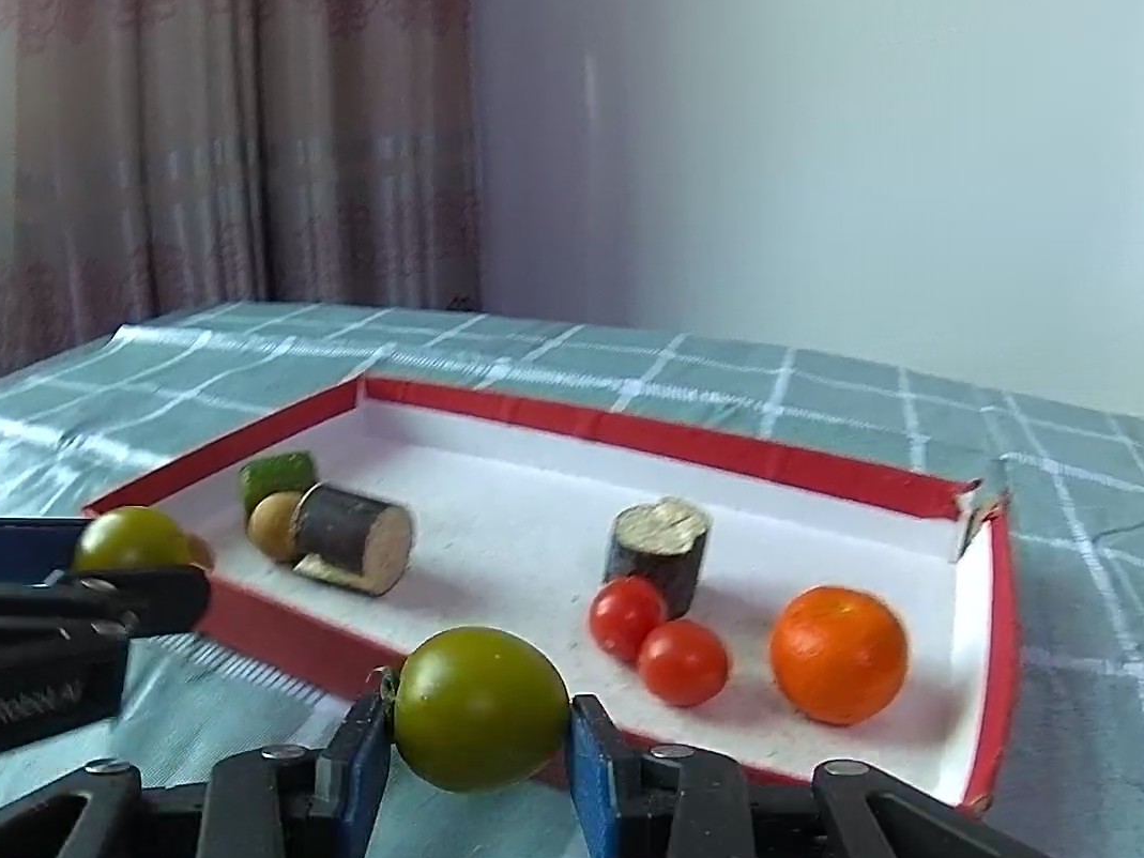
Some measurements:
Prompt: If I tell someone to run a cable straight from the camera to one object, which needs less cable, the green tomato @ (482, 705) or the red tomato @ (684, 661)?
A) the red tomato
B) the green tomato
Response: B

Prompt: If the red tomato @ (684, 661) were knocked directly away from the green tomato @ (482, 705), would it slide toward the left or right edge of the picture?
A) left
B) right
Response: B

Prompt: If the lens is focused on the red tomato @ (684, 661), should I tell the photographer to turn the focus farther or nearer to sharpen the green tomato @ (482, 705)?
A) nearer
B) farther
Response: A

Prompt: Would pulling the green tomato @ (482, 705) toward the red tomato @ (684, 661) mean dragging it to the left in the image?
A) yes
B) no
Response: B

